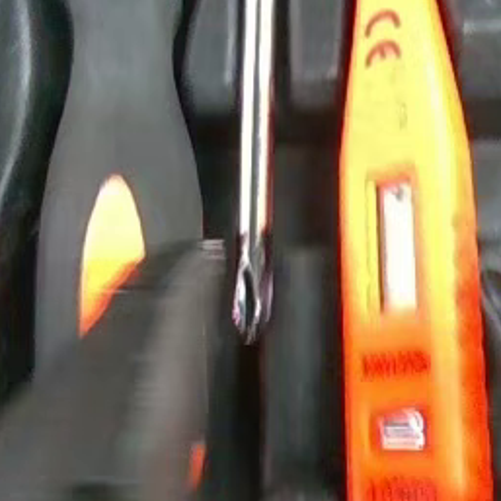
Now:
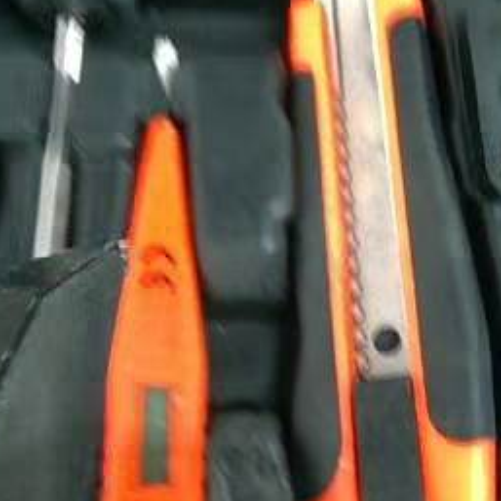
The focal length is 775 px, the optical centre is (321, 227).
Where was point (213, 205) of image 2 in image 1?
out of view
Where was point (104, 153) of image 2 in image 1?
out of view
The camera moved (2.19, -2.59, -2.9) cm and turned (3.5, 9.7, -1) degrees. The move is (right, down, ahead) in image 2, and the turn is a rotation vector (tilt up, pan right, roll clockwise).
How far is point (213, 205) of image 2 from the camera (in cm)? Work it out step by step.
Same point in image 1: out of view, so can't triangulate
Depth by eye ≈ 14.7 cm
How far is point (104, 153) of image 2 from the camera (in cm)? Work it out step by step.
Same point in image 1: out of view, so can't triangulate
Depth by eye ≈ 14.8 cm
